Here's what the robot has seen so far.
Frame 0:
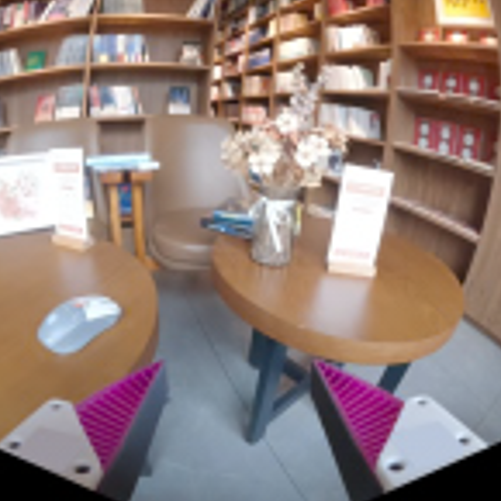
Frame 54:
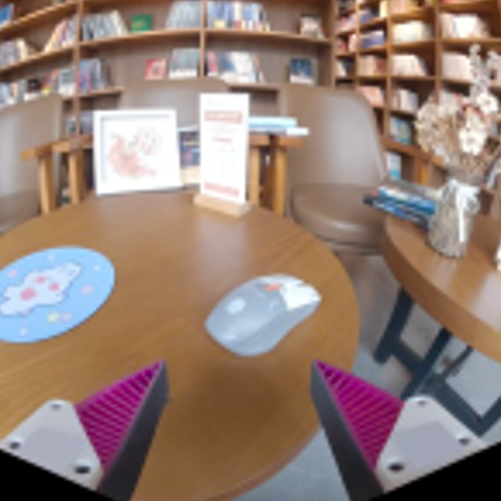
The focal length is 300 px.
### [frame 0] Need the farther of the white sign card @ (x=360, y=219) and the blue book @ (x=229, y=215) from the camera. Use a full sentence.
Seen from the camera, of the white sign card @ (x=360, y=219) and the blue book @ (x=229, y=215) the further one is the blue book.

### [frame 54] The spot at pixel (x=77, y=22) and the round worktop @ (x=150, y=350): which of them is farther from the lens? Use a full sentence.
Ranking the spot at pixel (x=77, y=22) and the round worktop @ (x=150, y=350) by depth, the farther comes out as the spot at pixel (x=77, y=22).

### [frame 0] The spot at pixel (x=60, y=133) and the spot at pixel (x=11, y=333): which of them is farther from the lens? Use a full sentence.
Between the spot at pixel (x=60, y=133) and the spot at pixel (x=11, y=333), the more distant from the lens is the spot at pixel (x=60, y=133).

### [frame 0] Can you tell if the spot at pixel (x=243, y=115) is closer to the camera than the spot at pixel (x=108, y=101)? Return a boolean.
false

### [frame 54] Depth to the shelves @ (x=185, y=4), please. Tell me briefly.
The shelves @ (x=185, y=4) sit 141.5 cm from the camera.

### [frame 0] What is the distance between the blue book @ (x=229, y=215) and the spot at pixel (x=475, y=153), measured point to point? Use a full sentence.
The estimated distance from the spot at pixel (x=475, y=153) to the blue book @ (x=229, y=215) is 172.2 cm.

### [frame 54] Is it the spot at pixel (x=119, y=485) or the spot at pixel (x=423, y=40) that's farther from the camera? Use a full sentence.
Of the spot at pixel (x=119, y=485) and the spot at pixel (x=423, y=40), the more remote from the camera is the spot at pixel (x=423, y=40).

